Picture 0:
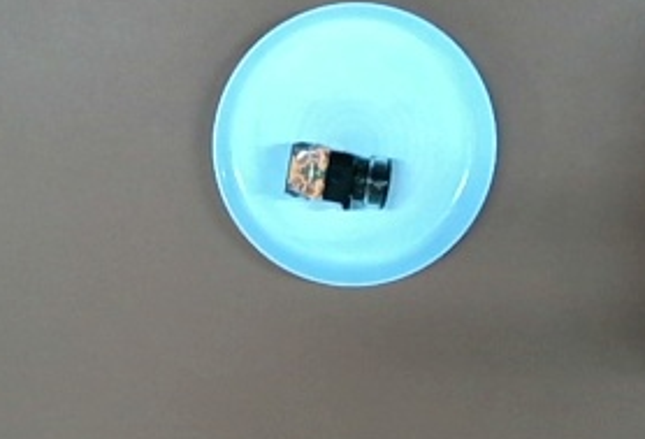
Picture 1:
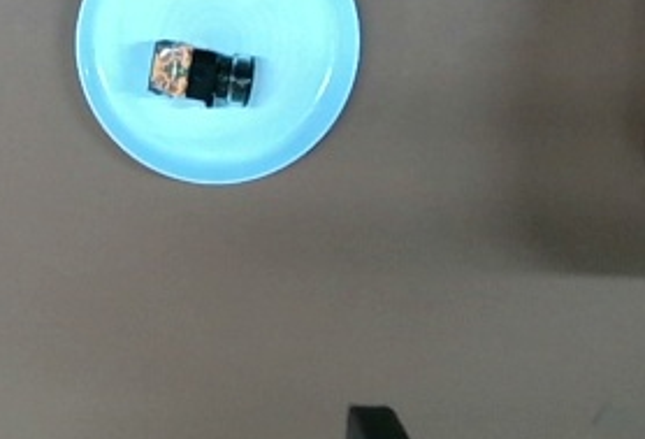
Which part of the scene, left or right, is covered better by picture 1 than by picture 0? right
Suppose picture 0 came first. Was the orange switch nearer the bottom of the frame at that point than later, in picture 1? yes
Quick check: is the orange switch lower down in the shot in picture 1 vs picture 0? no
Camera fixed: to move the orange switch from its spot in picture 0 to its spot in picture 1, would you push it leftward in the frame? yes
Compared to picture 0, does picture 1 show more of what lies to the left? no
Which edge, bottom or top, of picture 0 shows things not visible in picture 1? top
